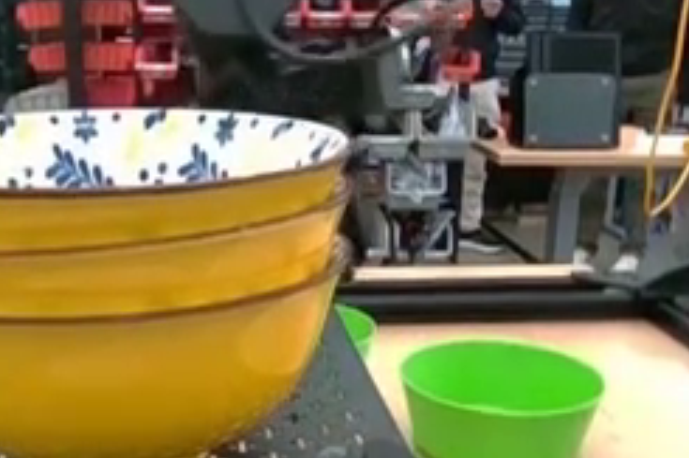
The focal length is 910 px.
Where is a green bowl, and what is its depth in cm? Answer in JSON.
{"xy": [510, 417], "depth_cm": 51.4}
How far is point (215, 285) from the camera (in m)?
0.183
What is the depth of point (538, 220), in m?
3.345
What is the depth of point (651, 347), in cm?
76.8
